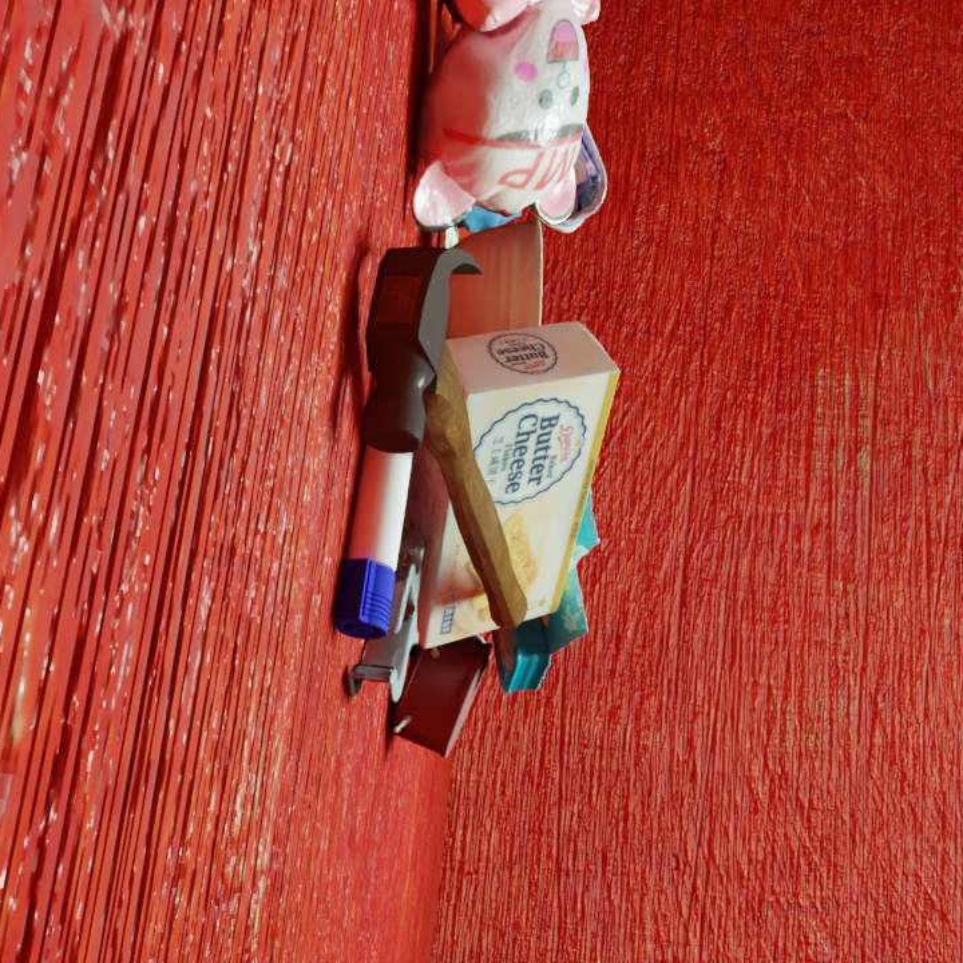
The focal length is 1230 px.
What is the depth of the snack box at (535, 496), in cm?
77.0
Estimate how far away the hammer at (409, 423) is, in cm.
64.1
